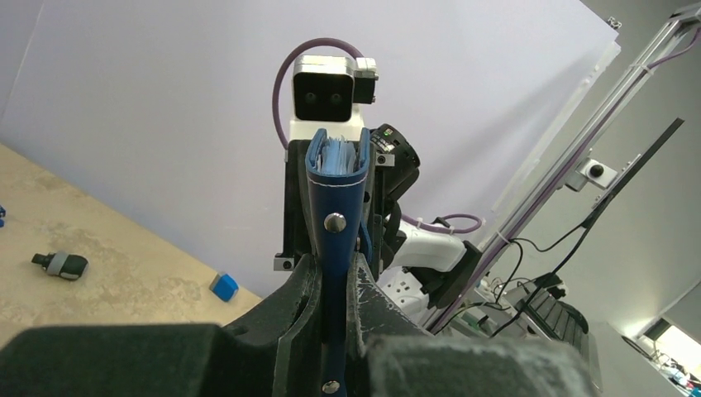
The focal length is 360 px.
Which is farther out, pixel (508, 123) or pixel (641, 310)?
Pixel (641, 310)
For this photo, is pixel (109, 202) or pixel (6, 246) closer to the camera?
Pixel (6, 246)
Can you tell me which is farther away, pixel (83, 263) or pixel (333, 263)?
Pixel (83, 263)
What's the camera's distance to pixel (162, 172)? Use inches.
Approx. 30.6 inches
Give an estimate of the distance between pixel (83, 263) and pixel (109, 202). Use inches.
Approx. 10.9 inches
